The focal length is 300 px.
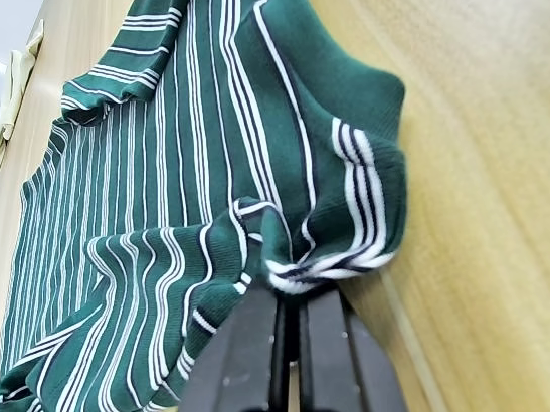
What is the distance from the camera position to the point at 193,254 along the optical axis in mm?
128

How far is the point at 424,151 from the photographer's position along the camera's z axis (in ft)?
0.301

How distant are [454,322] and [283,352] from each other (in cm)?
4.8

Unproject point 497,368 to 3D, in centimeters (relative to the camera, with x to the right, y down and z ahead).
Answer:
(5.4, 3.9, 6.8)

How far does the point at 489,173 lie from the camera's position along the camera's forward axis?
8.1 centimetres

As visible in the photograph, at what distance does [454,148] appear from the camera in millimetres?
88

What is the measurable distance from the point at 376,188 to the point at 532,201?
0.122ft

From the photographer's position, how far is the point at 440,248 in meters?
0.082

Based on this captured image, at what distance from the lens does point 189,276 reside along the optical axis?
128mm

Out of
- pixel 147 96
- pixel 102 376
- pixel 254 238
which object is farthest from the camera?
pixel 147 96

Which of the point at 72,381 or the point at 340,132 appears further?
the point at 72,381

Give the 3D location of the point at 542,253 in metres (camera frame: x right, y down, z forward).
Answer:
(0.064, 0.011, 0.069)

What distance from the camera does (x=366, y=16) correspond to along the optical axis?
4.81 inches

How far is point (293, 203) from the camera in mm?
101

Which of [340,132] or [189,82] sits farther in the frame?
[189,82]

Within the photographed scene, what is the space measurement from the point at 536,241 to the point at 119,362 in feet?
0.584

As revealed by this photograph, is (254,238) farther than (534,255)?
Yes

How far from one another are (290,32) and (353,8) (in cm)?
3.0

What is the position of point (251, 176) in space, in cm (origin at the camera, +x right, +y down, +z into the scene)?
(-0.9, -1.1, 12.1)

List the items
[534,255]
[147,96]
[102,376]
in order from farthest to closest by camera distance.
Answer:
1. [147,96]
2. [102,376]
3. [534,255]

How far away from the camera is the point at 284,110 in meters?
0.115

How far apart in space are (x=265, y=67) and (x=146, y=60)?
14.3 cm

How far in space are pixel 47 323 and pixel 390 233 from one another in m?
0.303
